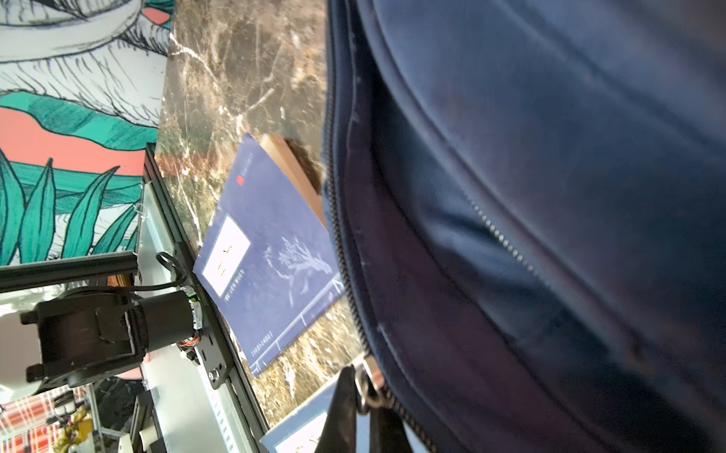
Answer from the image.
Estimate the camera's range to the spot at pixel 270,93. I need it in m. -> Roughly 0.220 meters.
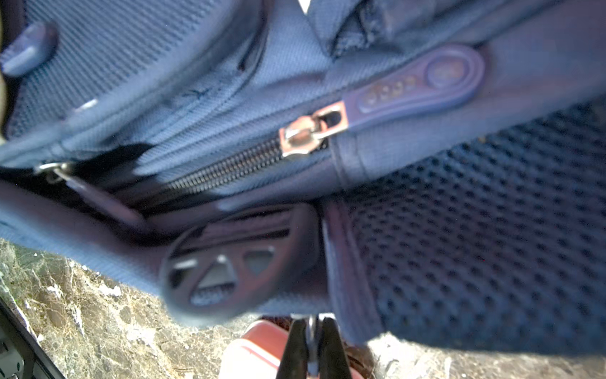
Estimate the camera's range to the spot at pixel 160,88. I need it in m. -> Roughly 0.076 meters.
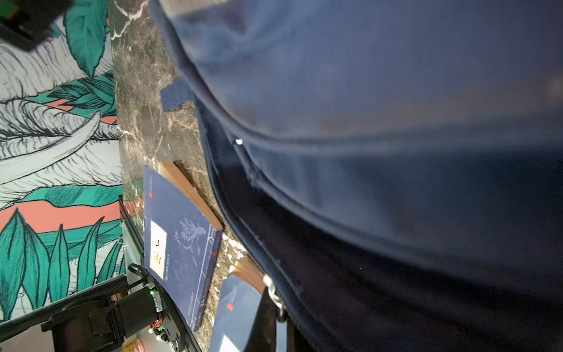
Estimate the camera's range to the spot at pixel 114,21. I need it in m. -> Roughly 0.348 meters.
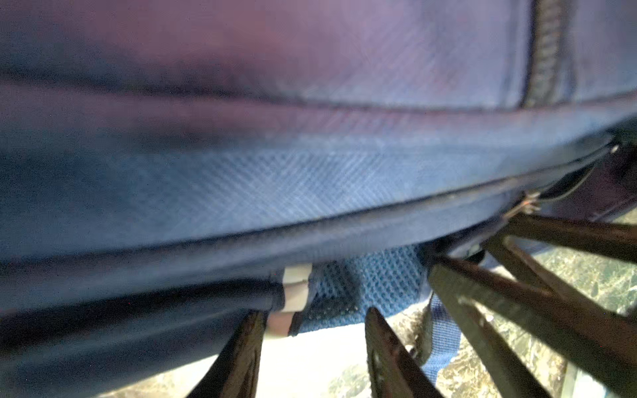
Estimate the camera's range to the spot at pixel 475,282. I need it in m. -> Roughly 0.077 meters.
